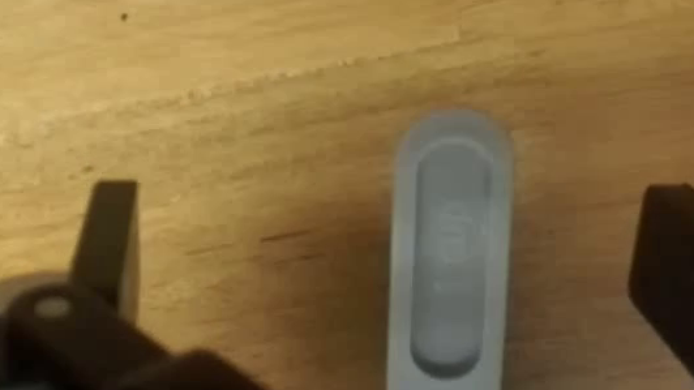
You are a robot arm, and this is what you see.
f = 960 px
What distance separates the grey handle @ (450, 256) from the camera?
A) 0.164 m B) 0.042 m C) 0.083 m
A)
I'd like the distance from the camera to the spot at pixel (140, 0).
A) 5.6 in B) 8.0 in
B)
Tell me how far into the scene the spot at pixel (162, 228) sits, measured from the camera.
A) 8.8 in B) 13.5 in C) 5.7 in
A)
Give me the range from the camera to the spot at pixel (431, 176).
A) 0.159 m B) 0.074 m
A)
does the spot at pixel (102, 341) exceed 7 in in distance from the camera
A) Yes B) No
B)
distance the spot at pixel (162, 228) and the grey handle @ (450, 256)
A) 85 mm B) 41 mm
A)
